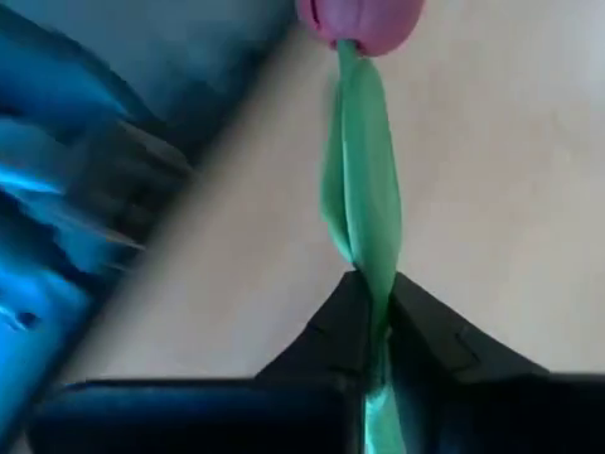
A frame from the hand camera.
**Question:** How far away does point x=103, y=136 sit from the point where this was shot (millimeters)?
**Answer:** about 165 millimeters

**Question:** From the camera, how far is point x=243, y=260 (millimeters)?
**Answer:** about 180 millimeters

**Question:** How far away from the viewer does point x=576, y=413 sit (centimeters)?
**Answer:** about 3 centimeters

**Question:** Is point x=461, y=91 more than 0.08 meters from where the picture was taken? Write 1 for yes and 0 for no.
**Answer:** 1

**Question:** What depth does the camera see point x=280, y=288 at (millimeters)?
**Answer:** about 174 millimeters

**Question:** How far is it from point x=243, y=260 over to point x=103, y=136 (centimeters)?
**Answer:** about 7 centimeters

